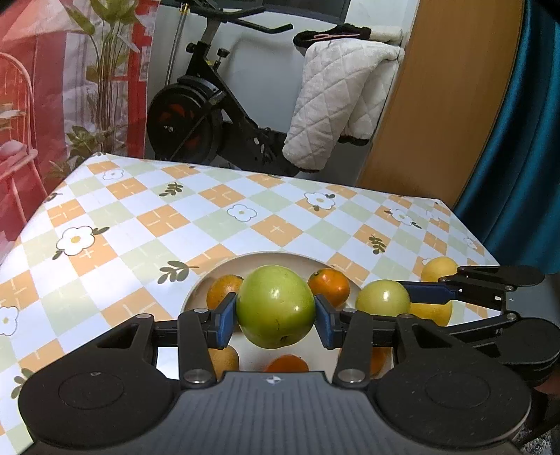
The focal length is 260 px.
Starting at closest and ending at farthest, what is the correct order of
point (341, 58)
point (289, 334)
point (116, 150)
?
1. point (289, 334)
2. point (341, 58)
3. point (116, 150)

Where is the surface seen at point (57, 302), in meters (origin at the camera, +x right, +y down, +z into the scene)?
(-0.222, 0.067, 0.192)

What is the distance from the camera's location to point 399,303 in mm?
178

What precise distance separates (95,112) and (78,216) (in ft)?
2.10

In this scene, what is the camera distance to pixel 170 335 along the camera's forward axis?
92 mm

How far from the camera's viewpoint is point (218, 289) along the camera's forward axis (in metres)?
0.21

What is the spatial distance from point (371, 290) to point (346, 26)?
1026 millimetres

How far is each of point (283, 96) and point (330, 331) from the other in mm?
1350

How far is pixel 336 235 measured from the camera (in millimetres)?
388

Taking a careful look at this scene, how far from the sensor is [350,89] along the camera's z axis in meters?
0.70

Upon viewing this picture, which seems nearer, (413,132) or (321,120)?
(413,132)

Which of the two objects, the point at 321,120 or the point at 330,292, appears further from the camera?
the point at 321,120

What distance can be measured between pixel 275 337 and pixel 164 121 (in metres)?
1.33

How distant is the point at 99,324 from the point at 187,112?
1138 mm

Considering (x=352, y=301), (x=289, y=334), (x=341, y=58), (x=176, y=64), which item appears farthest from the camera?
(x=176, y=64)

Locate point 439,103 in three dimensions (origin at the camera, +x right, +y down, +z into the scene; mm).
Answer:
(440, -357, 527)

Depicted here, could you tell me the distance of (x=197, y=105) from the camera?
3.436 ft

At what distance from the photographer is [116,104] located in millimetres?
733

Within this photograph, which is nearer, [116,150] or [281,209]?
[281,209]

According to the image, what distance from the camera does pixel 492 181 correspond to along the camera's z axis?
0.54m

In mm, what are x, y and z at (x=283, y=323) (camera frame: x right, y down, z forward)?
(5, 43, 127)

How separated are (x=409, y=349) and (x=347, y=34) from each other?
3.381ft

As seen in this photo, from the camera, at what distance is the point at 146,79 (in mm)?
800
